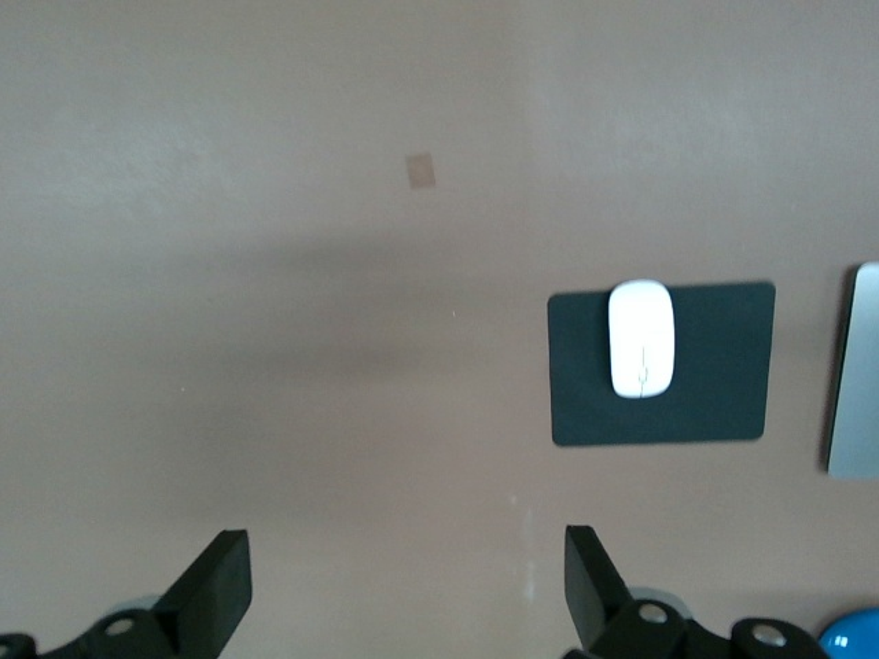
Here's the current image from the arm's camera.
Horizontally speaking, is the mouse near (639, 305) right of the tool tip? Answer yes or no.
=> yes
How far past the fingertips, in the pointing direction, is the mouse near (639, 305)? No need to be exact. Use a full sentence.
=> Ignoring sideways offset, the mouse near (639, 305) is ahead of the fingertips along the approach axis by 0.33 m.
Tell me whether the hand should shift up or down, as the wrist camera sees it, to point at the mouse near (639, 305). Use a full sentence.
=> To aim directly at the mouse near (639, 305), the end effector must shift, in its own camera frame, up.
